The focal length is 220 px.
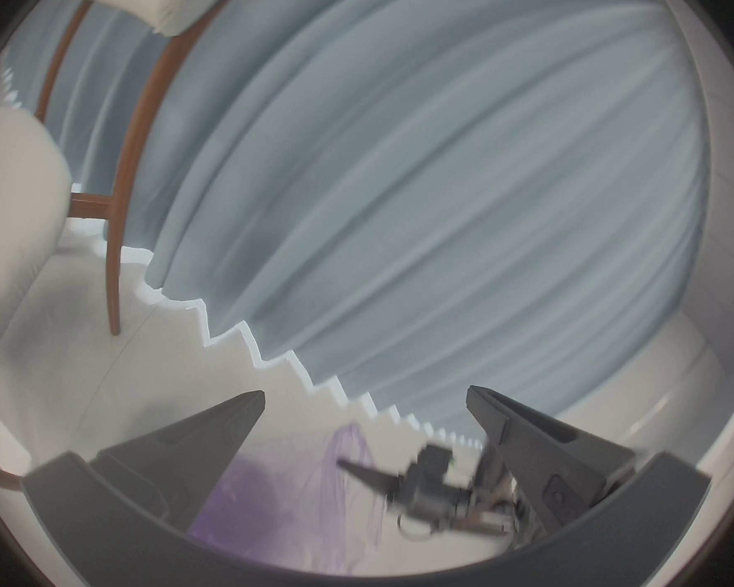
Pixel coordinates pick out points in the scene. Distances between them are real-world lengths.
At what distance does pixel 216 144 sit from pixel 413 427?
142.8cm

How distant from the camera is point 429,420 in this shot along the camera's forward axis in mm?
1146

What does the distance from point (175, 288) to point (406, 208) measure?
2.068 ft

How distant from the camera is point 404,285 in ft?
1.964

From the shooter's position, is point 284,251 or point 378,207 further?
point 378,207

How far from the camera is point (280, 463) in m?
0.498

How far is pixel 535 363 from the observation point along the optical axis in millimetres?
862

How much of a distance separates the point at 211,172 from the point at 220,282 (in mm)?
315

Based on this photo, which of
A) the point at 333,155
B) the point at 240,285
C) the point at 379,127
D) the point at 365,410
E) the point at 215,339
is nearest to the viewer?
the point at 379,127

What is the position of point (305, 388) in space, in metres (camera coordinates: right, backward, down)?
(-0.226, -0.741, 0.351)

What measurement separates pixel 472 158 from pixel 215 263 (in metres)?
0.667

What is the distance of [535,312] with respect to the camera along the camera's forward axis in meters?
0.669

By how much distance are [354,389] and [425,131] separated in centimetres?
85.1

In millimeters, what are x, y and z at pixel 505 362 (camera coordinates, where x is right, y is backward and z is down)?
(615, -836, 310)

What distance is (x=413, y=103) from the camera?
29.5cm

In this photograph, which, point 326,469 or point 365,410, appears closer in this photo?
point 326,469

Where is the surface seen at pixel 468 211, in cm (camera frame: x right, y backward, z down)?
(21.3, -40.6, -17.0)

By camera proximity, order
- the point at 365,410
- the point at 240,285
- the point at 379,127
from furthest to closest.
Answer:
the point at 365,410 > the point at 240,285 > the point at 379,127

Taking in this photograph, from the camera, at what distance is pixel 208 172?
29.7 cm

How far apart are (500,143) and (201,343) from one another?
923 millimetres

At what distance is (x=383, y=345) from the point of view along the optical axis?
634 millimetres

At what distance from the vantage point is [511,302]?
0.592 meters
